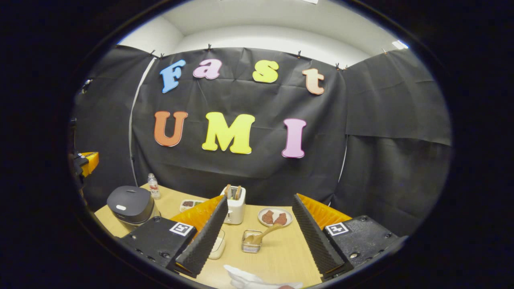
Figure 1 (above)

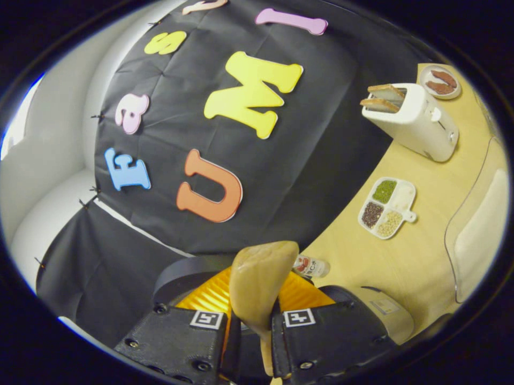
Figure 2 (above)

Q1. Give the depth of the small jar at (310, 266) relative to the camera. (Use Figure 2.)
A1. That's 45.3 cm.

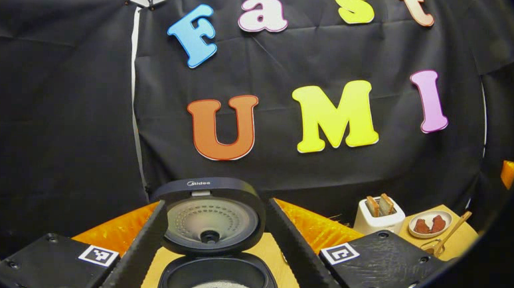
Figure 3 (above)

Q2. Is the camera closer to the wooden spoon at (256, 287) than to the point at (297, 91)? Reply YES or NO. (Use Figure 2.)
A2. YES.

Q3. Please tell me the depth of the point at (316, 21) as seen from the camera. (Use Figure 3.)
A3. It's roughly 77.2 cm from the lens.

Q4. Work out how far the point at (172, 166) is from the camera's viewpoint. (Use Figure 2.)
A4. Roughly 70.8 cm from the viewpoint.

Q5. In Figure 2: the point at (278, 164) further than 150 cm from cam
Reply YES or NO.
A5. NO.

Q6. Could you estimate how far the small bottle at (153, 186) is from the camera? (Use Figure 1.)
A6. Somewhere near 55.6 cm.

